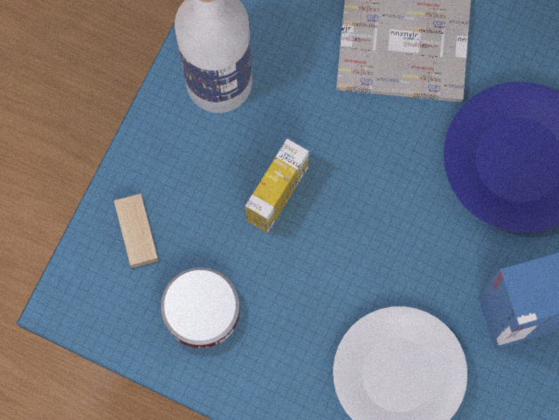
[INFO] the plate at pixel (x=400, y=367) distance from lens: 1.6 meters
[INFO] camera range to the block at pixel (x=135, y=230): 1.6 meters
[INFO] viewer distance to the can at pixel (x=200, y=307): 1.6 meters
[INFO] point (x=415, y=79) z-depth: 1.7 meters
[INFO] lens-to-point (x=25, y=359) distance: 2.3 meters
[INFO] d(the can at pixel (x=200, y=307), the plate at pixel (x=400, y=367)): 0.2 meters
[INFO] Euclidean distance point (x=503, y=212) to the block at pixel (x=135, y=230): 0.4 meters
